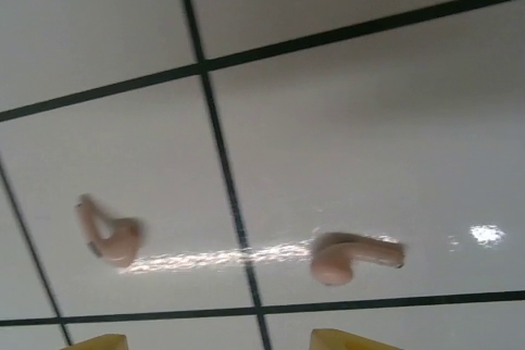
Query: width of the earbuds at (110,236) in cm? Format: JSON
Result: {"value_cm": 1.8}
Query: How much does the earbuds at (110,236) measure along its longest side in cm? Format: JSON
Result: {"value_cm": 2.9}
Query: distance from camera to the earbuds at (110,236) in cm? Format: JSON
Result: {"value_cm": 17.7}
